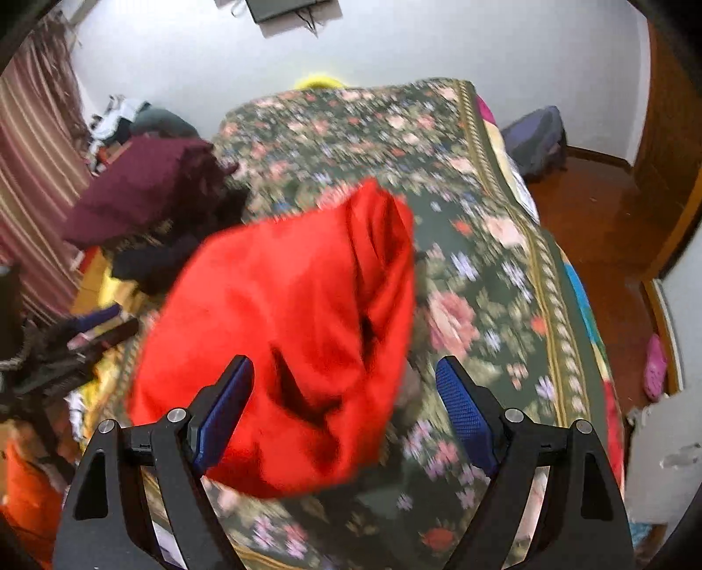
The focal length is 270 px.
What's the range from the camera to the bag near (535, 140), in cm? about 87.1 centimeters
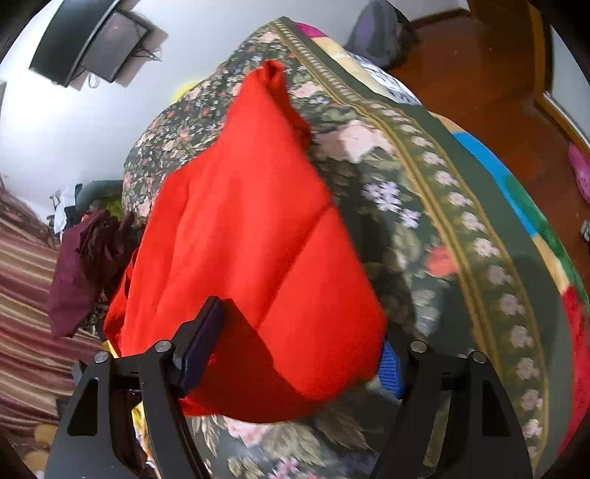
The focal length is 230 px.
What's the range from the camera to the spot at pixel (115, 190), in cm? about 127.8 centimeters
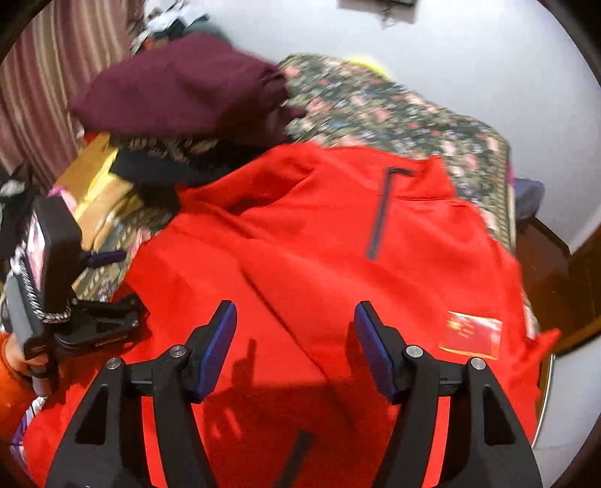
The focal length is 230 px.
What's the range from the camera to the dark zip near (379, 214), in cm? about 23.2 centimeters
